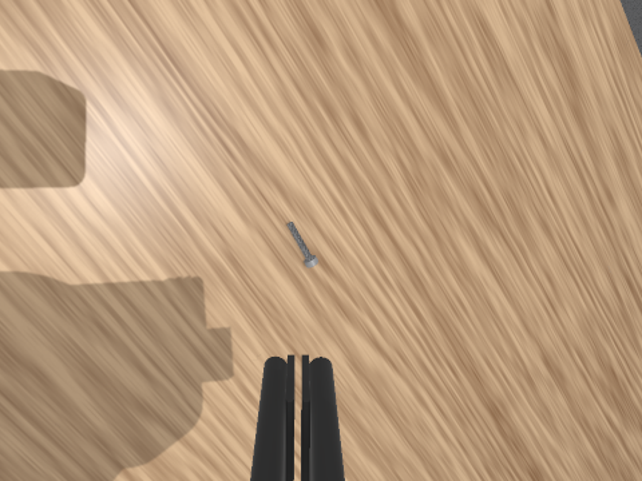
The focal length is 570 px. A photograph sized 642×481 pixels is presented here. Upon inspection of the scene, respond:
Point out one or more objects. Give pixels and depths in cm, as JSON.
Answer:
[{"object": "bolt", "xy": [309, 258], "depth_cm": 24.2}]

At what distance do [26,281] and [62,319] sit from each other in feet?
0.064

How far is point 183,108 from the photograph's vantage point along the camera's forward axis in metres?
0.214

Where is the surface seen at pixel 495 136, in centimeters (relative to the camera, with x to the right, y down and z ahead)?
(8.2, -4.9, 27.6)

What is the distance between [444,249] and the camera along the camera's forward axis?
27.5 cm

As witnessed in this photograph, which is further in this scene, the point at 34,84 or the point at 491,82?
the point at 491,82

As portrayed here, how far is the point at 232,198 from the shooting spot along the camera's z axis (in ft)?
0.747

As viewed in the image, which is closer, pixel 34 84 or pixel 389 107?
pixel 34 84

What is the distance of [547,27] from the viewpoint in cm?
27.9

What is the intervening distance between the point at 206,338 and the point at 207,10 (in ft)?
0.424

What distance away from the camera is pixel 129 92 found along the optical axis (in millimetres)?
205

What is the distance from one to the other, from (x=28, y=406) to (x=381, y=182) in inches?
6.69

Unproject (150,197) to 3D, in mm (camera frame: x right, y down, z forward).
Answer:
(-65, -17, 214)

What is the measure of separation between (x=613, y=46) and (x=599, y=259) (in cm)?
11.0

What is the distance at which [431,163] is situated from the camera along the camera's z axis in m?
0.264

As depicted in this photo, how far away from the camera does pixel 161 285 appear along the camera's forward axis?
22.1 cm

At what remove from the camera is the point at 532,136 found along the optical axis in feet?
0.937
